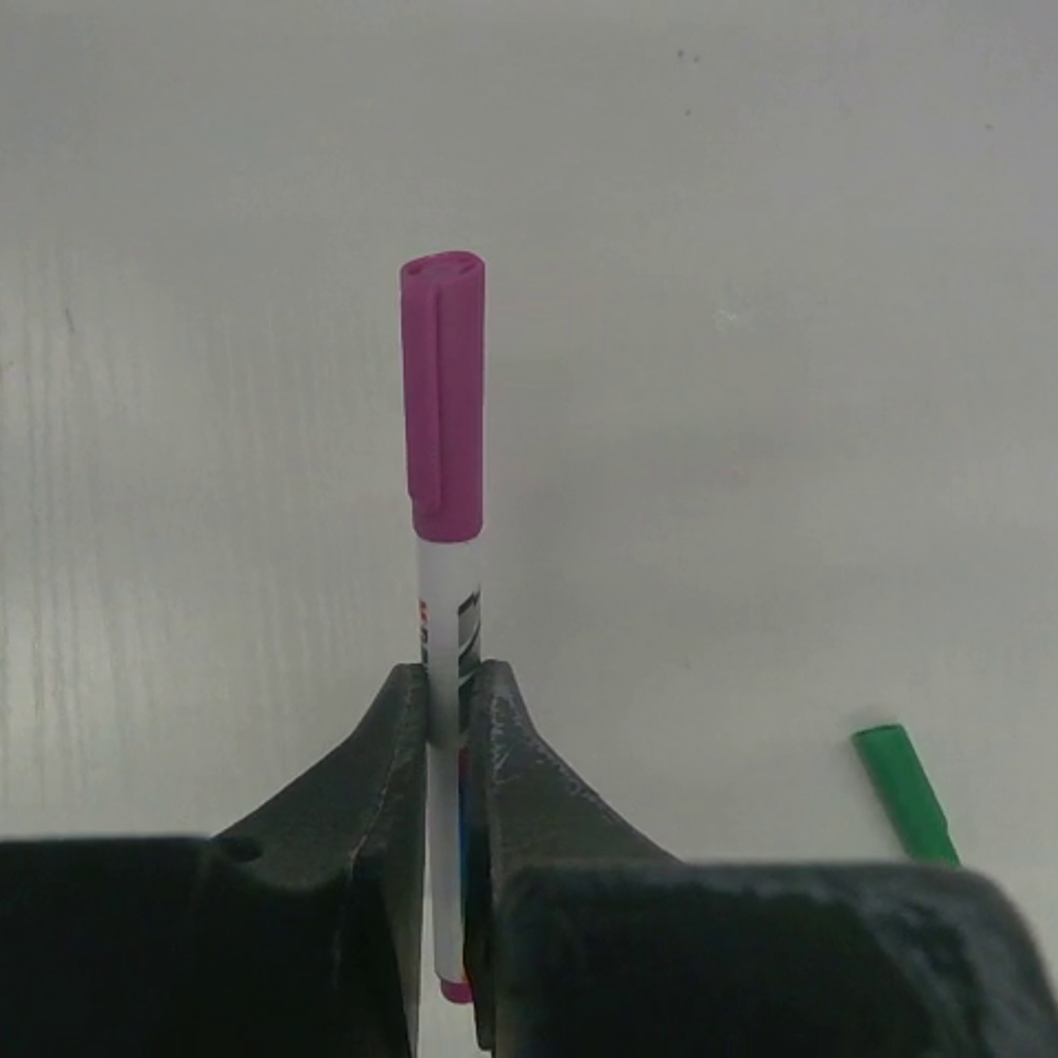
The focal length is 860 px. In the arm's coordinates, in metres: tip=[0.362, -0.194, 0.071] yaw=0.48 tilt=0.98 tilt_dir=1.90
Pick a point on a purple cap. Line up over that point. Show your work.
Purple cap: pixel (444, 285)
Where the gripper would land: (417, 672)
Error right in the picture ≈ -0.009 m, after correcting for the viewing angle (in raw pixels, the point is right of the landing spot)
Error up in the picture ≈ 0.053 m
Picture right, in the arm's axes = (cos(yaw), sin(yaw)) = (cos(0.48), sin(0.48)) = (0.887, 0.462)
Picture up, in the arm's axes = (-sin(yaw), cos(yaw)) = (-0.462, 0.887)
Move = error right × picture right + error up × picture up = -0.009 × (0.887, 0.462) + 0.053 × (-0.462, 0.887) = (-0.032, 0.043) m
Target = tip + move = (0.362, -0.194) + (-0.032, 0.043) = (0.330, -0.151) m
Length of the move = √((-0.032)² + 0.043²) = 0.054 m
Lined up before moving (within 0.02 m)? 0.054 ≥ 0.02, so no
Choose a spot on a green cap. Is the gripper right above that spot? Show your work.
Green cap: pixel (884, 748)
Where the gripper would land: (417, 672)
Error right in the picture ≈ 0.116 m
Error up in the picture ≈ -0.019 m
Picture right, in the arm's axes = (cos(yaw), sin(yaw)) = (cos(0.48), sin(0.48)) = (0.887, 0.462)
Picture up, in the arm's axes = (-sin(yaw), cos(yaw)) = (-0.462, 0.887)
Move = error right × picture right + error up × picture up = 0.116 × (0.887, 0.462) + (-0.019) × (-0.462, 0.887) = (0.112, 0.037) m
Target = tip + move = (0.362, -0.194) + (0.112, 0.037) = (0.474, -0.157) m
Length of the move = √(0.112² + 0.037²) = 0.118 m
Lined up (within 0.02 m)? 0.118 ≥ 0.02, so no
